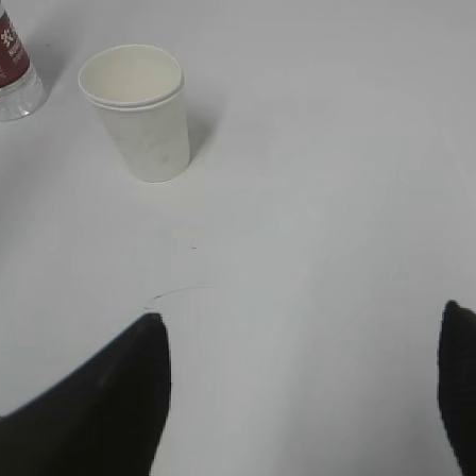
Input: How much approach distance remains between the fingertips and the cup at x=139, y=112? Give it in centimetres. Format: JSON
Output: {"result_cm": 27.0}
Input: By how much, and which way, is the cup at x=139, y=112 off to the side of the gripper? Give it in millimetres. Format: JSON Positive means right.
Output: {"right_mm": -109}
